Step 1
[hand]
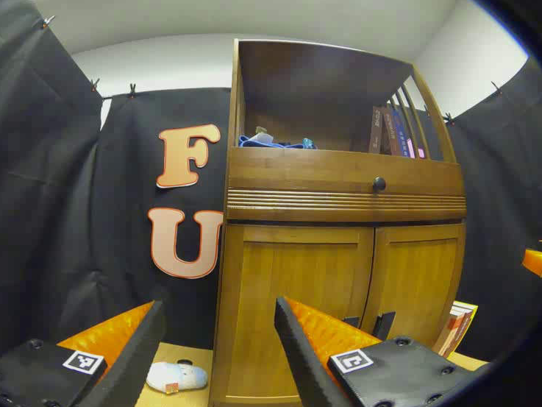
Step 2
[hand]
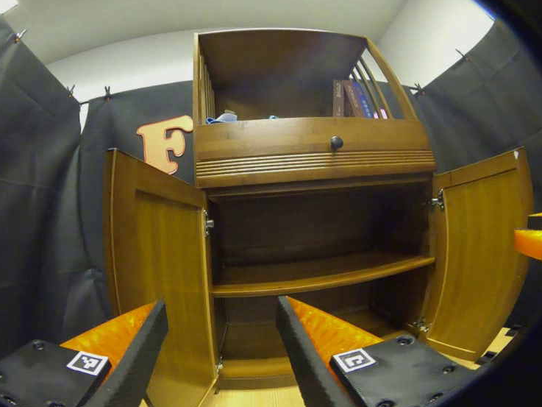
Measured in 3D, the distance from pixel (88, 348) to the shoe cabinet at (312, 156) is 46.2 cm.
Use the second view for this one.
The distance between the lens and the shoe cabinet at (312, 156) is 45.6 cm.
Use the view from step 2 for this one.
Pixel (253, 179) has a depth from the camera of 43.9 cm.
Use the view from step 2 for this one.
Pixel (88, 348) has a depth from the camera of 6.3 cm.
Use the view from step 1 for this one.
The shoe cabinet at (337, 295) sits 39.6 cm from the camera.
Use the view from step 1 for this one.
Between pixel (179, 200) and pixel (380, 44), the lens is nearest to pixel (179, 200).
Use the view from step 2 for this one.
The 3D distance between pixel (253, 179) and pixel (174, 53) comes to 190.9 cm.
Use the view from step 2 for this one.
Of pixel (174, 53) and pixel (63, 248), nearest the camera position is pixel (63, 248).
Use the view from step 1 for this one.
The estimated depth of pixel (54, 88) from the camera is 48.3 cm.
